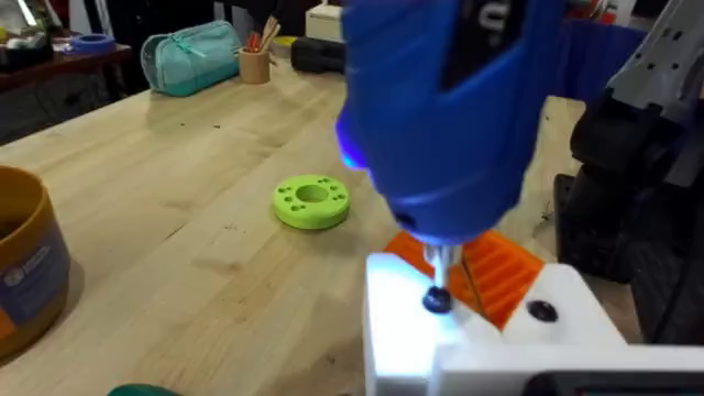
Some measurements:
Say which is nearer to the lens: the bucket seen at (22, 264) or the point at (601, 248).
The bucket seen at (22, 264).
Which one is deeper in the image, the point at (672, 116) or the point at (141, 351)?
The point at (672, 116).
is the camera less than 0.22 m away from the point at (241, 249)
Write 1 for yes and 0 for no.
0
